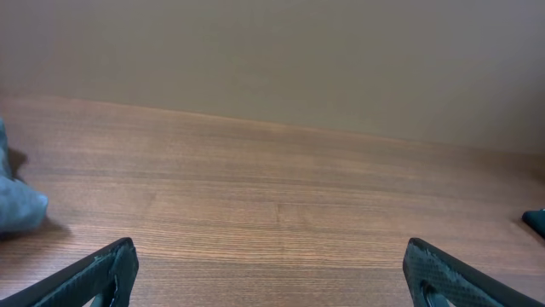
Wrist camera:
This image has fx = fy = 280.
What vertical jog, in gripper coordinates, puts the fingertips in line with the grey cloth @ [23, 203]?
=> Go 7.9 centimeters down.
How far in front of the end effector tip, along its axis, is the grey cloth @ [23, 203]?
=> Roughly 13.4 centimeters ahead of the tips.
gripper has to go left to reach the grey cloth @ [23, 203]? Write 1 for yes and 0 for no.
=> 1
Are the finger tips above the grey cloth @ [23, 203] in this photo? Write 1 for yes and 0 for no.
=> 0.
